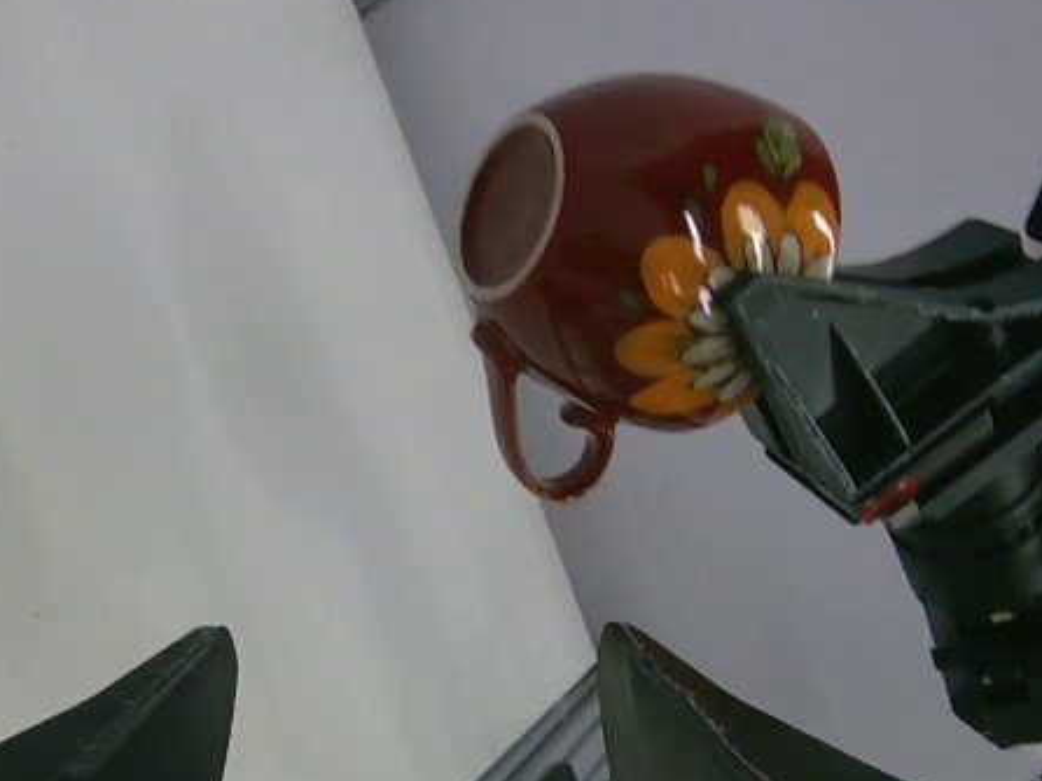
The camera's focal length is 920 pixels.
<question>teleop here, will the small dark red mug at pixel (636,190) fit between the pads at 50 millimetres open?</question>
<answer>no</answer>
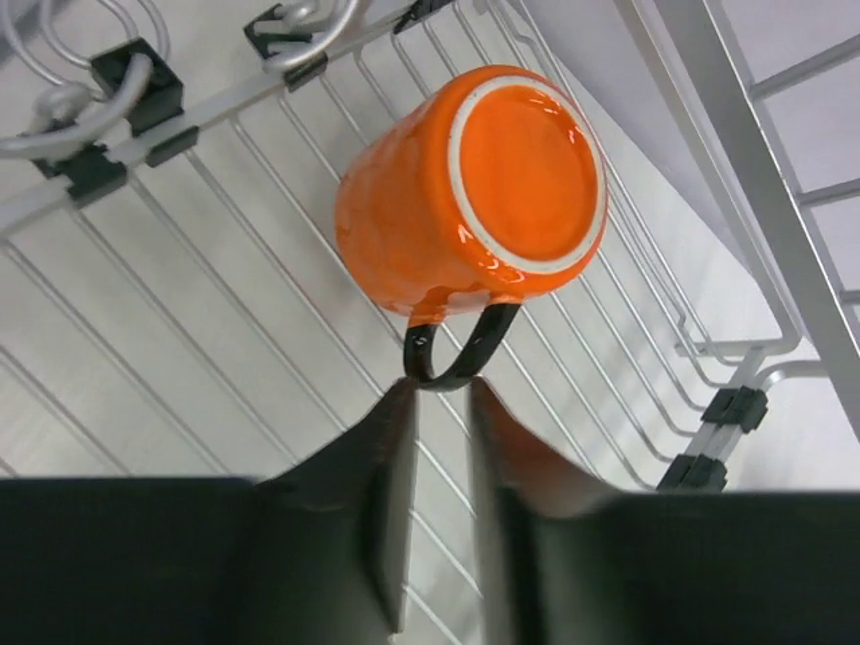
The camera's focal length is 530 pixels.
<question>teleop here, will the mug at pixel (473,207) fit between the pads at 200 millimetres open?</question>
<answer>yes</answer>
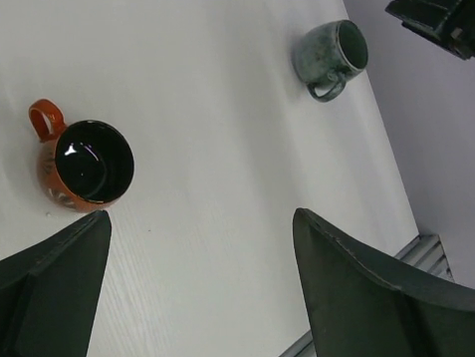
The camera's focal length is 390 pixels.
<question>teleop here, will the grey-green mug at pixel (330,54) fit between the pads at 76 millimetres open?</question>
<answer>no</answer>
